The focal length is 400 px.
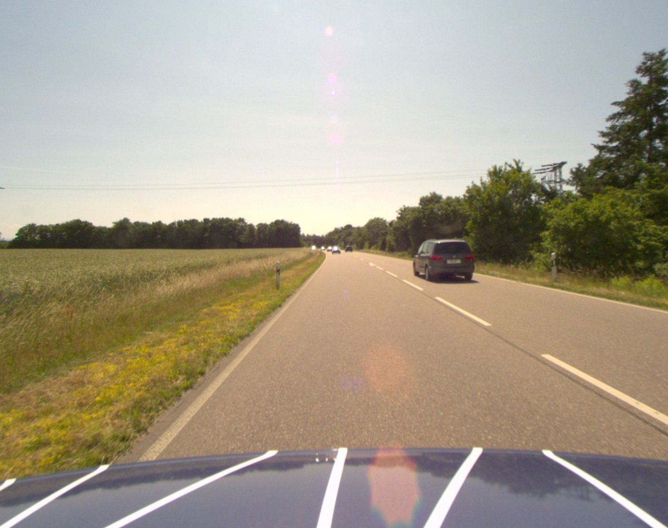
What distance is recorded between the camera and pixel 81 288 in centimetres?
1113

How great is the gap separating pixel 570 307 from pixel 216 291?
1111 cm

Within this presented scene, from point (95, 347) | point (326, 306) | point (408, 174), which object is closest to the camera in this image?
point (95, 347)

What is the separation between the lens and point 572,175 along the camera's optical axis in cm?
3211

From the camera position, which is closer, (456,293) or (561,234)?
(456,293)

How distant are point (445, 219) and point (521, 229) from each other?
18.7 meters

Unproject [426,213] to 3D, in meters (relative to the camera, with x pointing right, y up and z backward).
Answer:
(10.71, 5.81, -44.89)

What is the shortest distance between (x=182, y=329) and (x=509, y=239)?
900 inches

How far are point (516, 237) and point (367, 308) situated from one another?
62.3 feet

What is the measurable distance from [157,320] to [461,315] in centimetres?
704

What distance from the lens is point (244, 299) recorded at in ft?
42.3

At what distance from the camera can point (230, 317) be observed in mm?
9945

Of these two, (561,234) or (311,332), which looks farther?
(561,234)

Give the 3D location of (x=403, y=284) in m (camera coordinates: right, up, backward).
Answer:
(2.90, -0.81, -16.39)

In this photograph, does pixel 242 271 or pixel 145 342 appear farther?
pixel 242 271

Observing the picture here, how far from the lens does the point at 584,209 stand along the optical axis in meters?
17.1

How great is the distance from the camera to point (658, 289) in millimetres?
12215

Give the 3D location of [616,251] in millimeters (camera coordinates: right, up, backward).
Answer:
(12570, 570, -17347)

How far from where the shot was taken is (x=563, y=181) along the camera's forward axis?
33061 mm

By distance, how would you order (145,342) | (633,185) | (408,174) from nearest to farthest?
(145,342) → (633,185) → (408,174)

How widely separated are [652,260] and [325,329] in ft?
57.7

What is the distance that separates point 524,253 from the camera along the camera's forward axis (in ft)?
83.1

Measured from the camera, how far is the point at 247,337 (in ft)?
24.1
